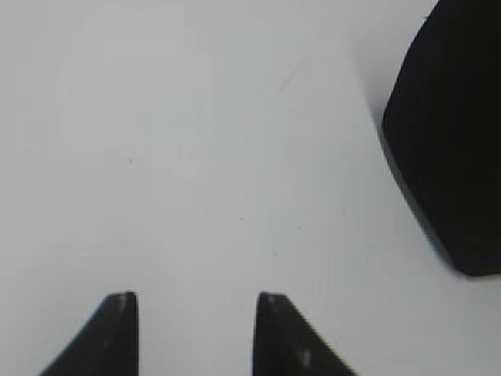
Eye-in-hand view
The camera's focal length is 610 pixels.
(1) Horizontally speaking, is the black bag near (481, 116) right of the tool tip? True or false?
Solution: true
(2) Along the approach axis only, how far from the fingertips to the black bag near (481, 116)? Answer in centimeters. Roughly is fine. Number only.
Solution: 24
